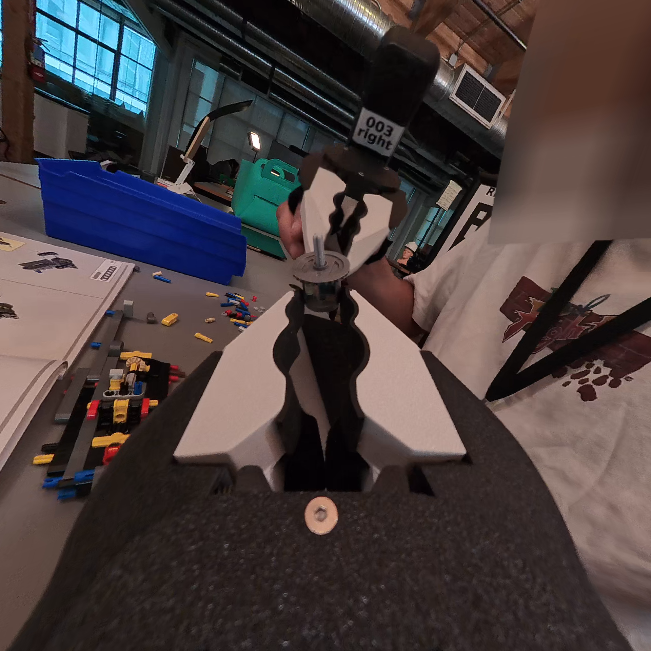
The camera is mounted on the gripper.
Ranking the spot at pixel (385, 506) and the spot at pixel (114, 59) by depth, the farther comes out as the spot at pixel (114, 59).
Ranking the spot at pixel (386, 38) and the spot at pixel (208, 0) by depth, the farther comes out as the spot at pixel (208, 0).
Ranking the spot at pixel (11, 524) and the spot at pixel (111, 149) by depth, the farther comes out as the spot at pixel (111, 149).
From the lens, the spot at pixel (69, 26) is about 4.5m away.
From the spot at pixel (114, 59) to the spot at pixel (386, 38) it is 7.7m.
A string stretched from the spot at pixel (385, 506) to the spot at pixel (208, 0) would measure 6.3m.
